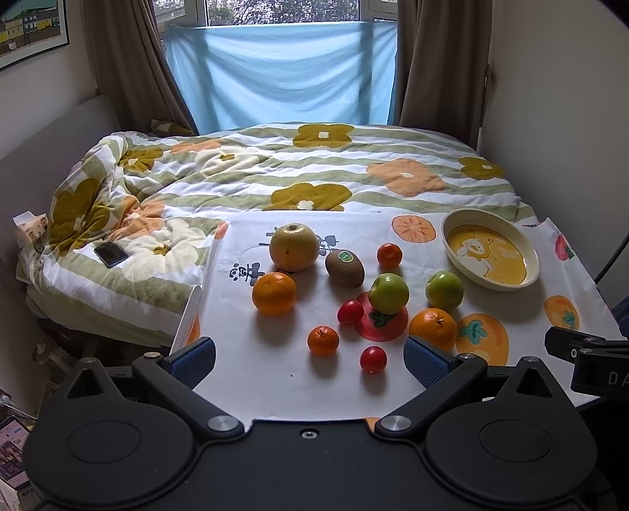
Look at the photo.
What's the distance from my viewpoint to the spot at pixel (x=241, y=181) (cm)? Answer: Roughly 101.3cm.
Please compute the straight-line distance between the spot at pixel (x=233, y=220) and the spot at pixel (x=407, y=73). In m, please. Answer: Roughly 1.402m.
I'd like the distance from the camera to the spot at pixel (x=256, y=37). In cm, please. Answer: Roughly 121.3cm.
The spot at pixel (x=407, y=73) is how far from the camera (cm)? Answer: Roughly 126.8cm.
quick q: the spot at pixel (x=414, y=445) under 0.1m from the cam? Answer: Yes.
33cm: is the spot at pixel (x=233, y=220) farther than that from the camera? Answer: Yes.
